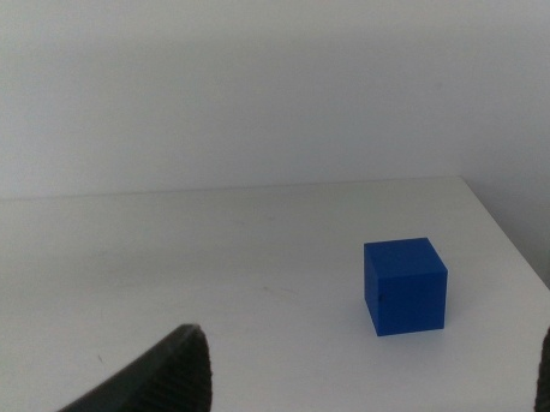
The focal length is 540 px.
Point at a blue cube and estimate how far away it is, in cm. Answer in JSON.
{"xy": [405, 270], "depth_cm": 38.4}
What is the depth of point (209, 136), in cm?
62.6
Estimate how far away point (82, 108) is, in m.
0.599
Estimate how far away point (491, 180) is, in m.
0.691
